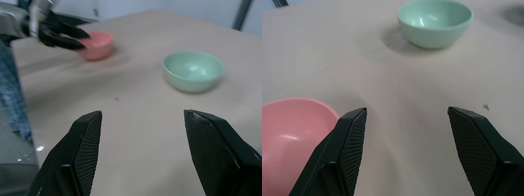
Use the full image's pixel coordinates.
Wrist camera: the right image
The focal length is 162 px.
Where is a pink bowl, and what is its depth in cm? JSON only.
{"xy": [292, 140], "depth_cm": 19.0}
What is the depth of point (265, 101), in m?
0.244
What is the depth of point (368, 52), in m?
0.311
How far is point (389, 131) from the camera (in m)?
0.198
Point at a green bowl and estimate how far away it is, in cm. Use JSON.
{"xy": [435, 22], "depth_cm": 33.7}
